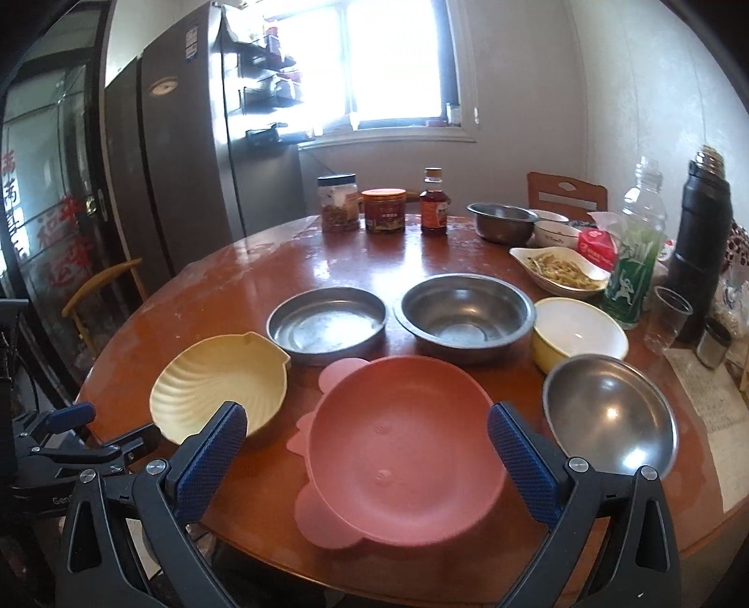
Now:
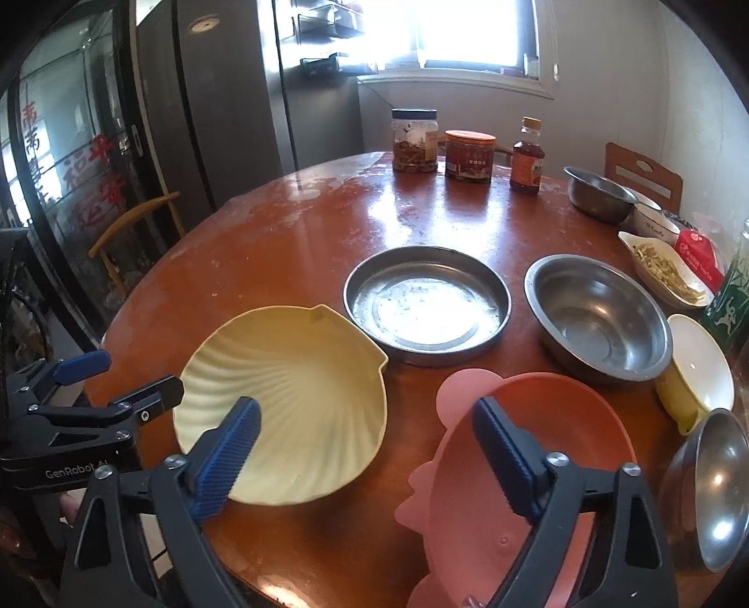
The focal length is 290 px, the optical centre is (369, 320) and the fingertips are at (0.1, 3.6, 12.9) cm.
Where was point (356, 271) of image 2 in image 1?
[277, 310]
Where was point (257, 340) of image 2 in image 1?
[205, 361]
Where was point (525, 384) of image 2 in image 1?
[383, 363]
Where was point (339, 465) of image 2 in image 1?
[250, 427]
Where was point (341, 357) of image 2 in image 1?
[262, 364]
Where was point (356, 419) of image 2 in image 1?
[268, 400]
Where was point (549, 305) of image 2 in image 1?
[426, 316]
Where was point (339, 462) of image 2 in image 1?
[250, 425]
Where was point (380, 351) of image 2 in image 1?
[285, 354]
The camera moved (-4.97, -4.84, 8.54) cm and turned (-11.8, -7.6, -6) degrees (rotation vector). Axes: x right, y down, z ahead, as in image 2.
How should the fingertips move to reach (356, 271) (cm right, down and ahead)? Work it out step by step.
Same point in image 1: (277, 310)
Lens distortion: too large to triangulate
Depth by eye ≈ 25.3 cm
Right of the camera = (x - centre x) × depth / focal length = (356 - 369) × 25.3 / 290 = -1.1 cm
Down from the camera = (y - centre y) × depth / focal length = (271 - 320) × 25.3 / 290 = -4.3 cm
From the fingertips = (right, down, depth) - fingertips = (-1.1, -4.3, 25.3) - (0.1, 3.6, 12.9) = (-1.2, -7.9, 12.4) cm
Between the fingers? no
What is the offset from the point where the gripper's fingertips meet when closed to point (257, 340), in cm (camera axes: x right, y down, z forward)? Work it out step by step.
Same point in image 1: (205, 361)
Lens distortion: noticeable, but triangulation still works here
With the camera's turn undone = (205, 361) rotated by (11.8, 7.6, 6) degrees = (253, 286)
Parallax in y = 286 - 340 = -54 px
Pixels from centre = 286 - 320 = -34 px
Depth = (focal length × move down - pixels from centre × move ahead) / parallax = (290 × (-4.84) - (-34) × 8.54) / (-54) = (-1403.6 - (-290.36)) / (-54) = -1113.24 / (-54) = 20.6 cm
Right of the camera ≈ -8.5 cm
Down from the camera ≈ 1.5 cm
From the fingertips = (right, down, depth) - fingertips = (-8.5, 1.5, 20.6) - (0.1, 3.6, 12.9) = (-8.6, -2.1, 7.7) cm
Between the fingers? no
